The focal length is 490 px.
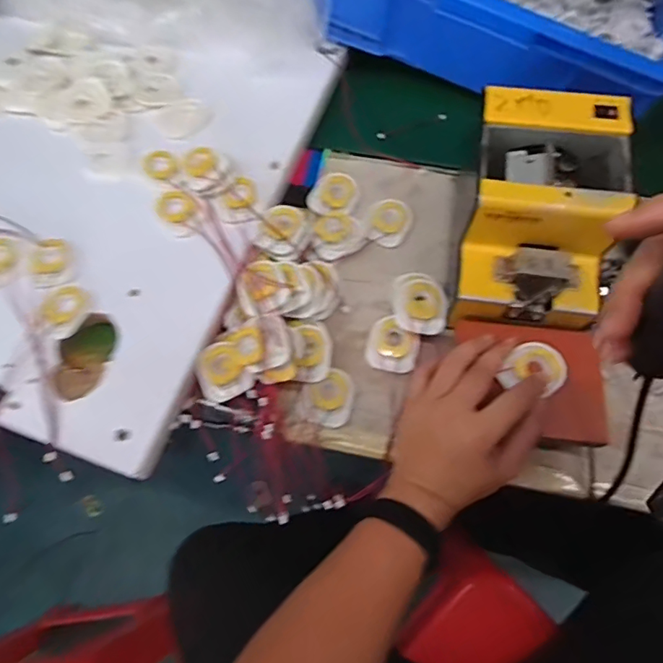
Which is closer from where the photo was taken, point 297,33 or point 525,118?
point 525,118

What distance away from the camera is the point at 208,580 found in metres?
0.676

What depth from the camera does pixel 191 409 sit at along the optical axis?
0.489 meters

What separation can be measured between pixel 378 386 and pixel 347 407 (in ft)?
0.123

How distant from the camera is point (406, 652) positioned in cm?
53.5

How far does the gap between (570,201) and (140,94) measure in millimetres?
489

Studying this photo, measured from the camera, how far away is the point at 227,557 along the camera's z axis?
2.292 feet

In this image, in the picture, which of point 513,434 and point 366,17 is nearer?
point 513,434

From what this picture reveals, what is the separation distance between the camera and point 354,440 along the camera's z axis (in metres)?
0.472

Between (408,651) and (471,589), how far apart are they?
11.2 cm

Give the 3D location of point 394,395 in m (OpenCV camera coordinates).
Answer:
(0.062, 0.063, 0.483)

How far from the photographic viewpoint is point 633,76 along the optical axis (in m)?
0.493

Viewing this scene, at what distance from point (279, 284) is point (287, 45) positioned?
0.329 metres

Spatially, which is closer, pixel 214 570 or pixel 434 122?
pixel 434 122

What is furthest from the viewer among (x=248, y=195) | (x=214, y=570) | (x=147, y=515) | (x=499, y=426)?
(x=147, y=515)

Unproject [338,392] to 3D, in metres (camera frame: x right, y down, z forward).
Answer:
(0.007, 0.060, 0.486)

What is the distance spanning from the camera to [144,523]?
1173 millimetres

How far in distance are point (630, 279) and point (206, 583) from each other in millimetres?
655

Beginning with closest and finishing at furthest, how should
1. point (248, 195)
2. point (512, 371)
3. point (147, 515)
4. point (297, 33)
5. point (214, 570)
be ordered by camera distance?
point (512, 371), point (248, 195), point (297, 33), point (214, 570), point (147, 515)

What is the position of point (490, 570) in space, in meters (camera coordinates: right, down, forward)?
(0.202, 0.305, 0.629)

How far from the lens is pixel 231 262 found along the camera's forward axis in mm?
510

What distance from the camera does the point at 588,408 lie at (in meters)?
0.460

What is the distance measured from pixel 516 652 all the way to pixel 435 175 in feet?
1.755
